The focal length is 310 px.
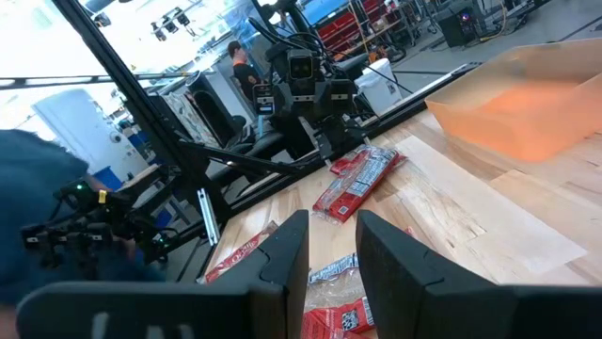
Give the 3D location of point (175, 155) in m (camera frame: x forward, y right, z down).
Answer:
(0.740, -0.311, -0.036)

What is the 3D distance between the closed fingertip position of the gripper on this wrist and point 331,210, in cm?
41.9

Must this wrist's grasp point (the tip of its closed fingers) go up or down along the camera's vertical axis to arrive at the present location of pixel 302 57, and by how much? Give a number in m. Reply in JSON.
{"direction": "up", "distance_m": 0.234}

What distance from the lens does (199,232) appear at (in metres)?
0.83

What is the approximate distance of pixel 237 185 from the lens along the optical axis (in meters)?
0.85

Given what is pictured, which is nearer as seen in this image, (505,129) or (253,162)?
(505,129)

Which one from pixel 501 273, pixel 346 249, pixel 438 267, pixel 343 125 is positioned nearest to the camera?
pixel 438 267

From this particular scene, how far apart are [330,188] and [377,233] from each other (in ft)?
1.63

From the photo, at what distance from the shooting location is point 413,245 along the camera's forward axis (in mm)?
76

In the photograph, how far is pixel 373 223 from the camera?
92 millimetres

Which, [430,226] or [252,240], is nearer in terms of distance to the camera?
[430,226]

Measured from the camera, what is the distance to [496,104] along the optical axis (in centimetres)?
54.6

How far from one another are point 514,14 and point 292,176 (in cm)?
398.7

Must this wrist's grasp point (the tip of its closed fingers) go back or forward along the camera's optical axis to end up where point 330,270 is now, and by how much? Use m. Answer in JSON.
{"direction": "forward", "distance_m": 0.261}

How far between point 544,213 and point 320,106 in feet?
1.32

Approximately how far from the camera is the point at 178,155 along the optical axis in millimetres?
740

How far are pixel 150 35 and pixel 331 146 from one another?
3.70 metres

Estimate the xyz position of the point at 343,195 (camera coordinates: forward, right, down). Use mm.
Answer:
(534, 72, 43)

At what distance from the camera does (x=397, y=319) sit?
2.77 inches

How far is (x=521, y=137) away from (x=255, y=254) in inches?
16.09

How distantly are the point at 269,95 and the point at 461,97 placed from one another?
37.9 cm

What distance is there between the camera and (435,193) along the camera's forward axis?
425 mm

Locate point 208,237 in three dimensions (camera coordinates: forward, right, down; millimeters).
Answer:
(769, -239, 170)

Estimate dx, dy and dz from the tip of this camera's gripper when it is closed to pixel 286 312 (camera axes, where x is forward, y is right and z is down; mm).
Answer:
(-49, -14, 9)

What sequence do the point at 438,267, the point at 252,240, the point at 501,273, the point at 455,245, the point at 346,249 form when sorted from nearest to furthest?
the point at 438,267, the point at 501,273, the point at 455,245, the point at 346,249, the point at 252,240

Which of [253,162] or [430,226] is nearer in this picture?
[430,226]

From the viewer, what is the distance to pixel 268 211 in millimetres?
713
